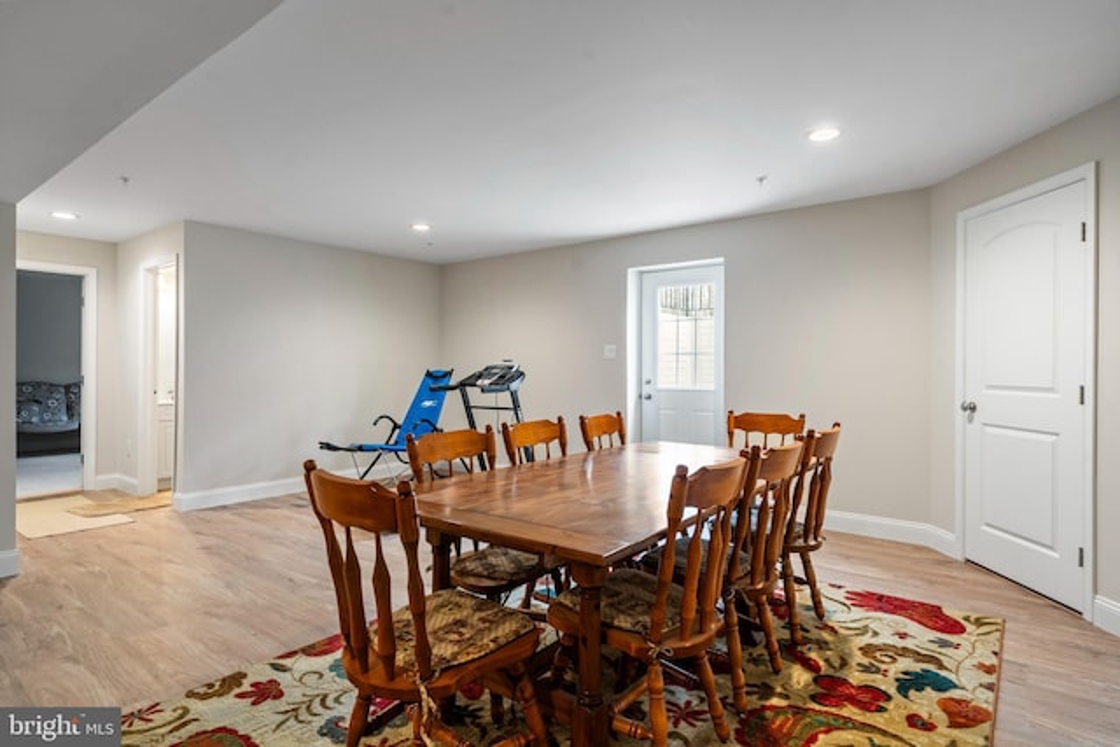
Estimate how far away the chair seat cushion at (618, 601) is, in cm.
177.3
